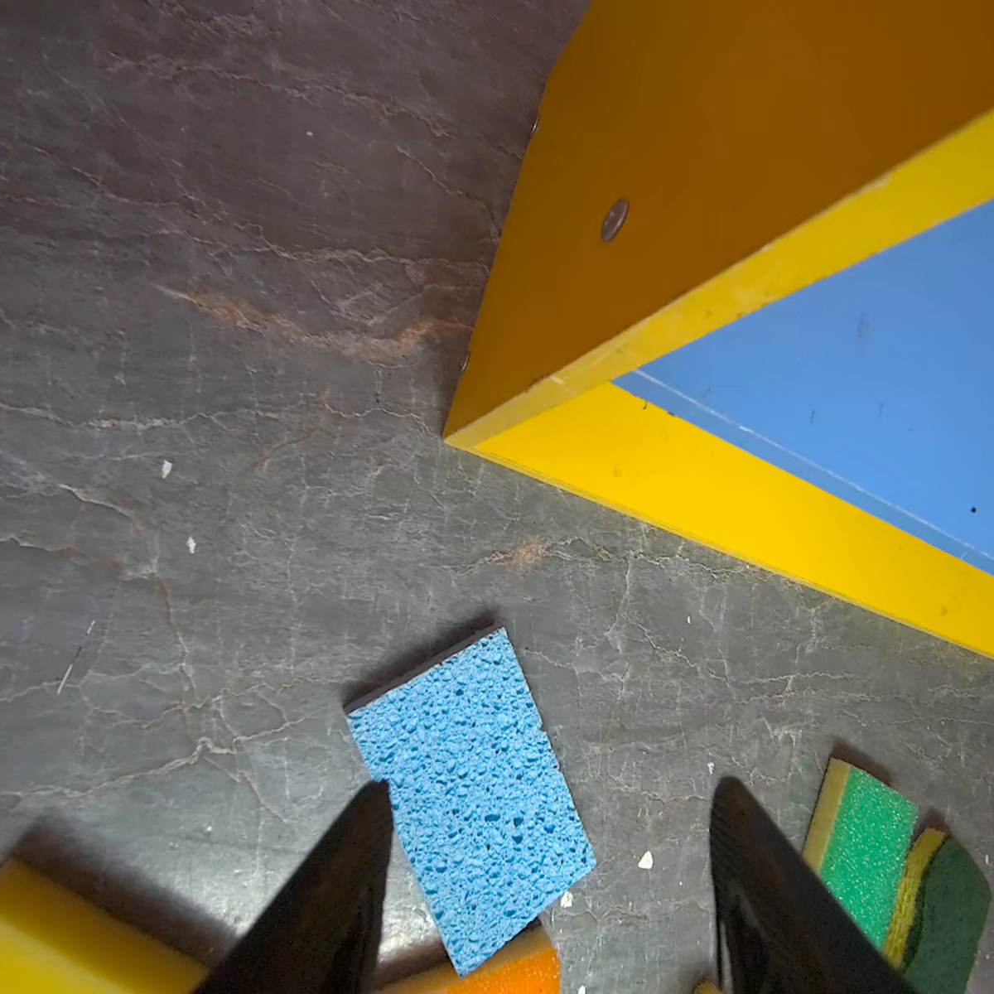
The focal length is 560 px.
Q1. Reading the picture as a north-up map, is the light blue sponge at pixel (449, 736) further south than the orange sponge at pixel (526, 950)?
A1. no

Q2. To pan the camera from the light blue sponge at pixel (449, 736) toward the yellow sponge at pixel (29, 940), which way should it not turn, left or right?
A2. right

Q3. Which half of the photo could you skip when looking for the yellow sponge at pixel (29, 940), right or left?
A3. right

